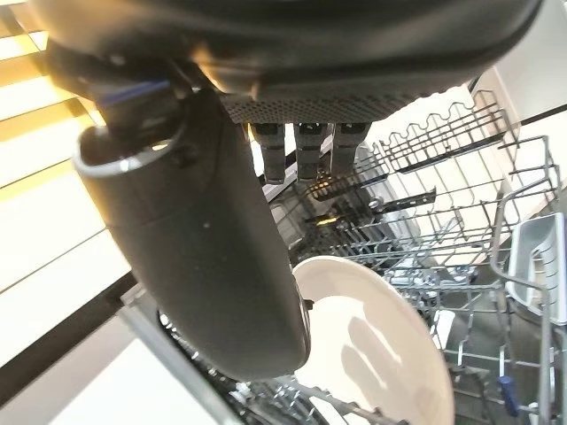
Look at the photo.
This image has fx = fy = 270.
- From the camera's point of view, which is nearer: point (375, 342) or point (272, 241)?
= point (272, 241)
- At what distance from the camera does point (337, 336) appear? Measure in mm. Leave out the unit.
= 293
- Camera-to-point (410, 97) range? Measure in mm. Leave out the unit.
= 67
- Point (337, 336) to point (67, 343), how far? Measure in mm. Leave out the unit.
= 257
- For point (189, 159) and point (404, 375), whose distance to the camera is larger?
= point (404, 375)
